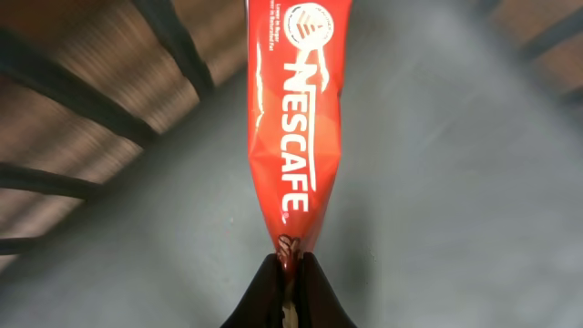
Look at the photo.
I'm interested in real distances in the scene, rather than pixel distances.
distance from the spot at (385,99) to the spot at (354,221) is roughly 73 millimeters
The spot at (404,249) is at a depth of 159 millimeters.
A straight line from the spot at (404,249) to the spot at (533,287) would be 75 millimeters long.
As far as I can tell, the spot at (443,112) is 172 millimeters from the camera.
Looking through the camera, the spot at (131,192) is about 154 millimeters away.
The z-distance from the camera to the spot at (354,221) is 160 millimeters.
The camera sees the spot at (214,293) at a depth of 149 millimeters.
